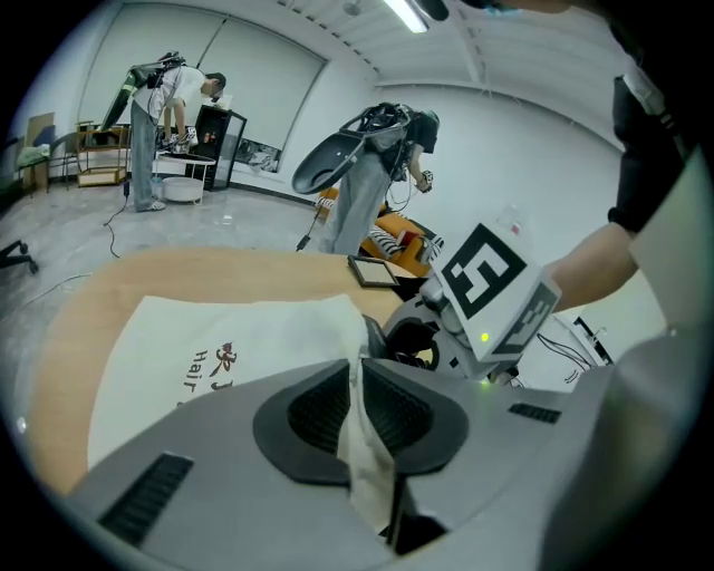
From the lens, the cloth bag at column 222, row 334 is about 15 cm away.
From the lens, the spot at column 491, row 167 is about 131 cm away.
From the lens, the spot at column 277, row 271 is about 33 cm away.
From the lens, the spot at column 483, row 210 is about 144 cm away.
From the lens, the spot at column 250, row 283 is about 26 cm away.
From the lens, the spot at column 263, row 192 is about 238 cm away.
